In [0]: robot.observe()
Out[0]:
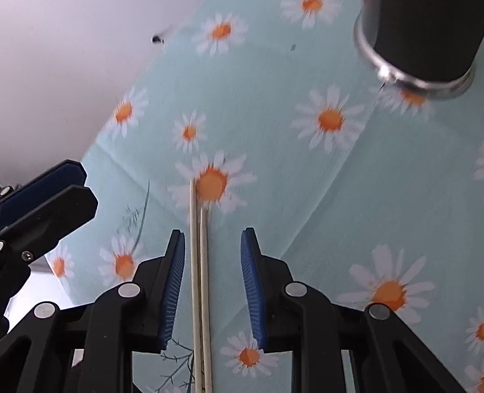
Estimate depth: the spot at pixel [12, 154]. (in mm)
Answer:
1082 mm
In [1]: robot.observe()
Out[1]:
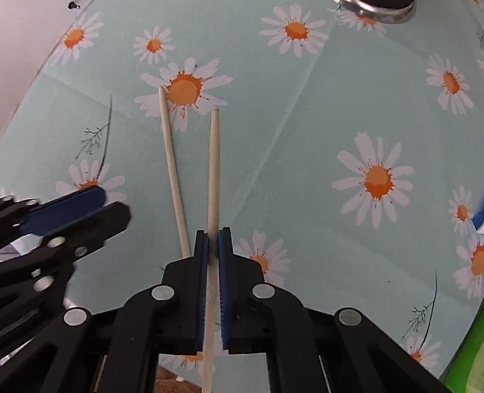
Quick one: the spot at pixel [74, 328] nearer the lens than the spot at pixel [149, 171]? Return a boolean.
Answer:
true
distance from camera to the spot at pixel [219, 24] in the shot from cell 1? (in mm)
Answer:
196 mm
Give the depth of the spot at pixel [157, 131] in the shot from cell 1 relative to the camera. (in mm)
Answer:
189 mm
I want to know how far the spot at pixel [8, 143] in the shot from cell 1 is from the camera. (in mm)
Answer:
190 mm
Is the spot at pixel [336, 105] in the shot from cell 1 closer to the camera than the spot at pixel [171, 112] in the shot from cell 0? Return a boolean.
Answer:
true
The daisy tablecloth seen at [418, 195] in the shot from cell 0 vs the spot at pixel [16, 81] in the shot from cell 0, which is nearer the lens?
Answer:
the daisy tablecloth seen at [418, 195] in the shot from cell 0
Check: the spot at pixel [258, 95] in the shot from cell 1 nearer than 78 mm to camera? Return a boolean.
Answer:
false
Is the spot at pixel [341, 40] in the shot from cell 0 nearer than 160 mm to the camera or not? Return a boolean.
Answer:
false
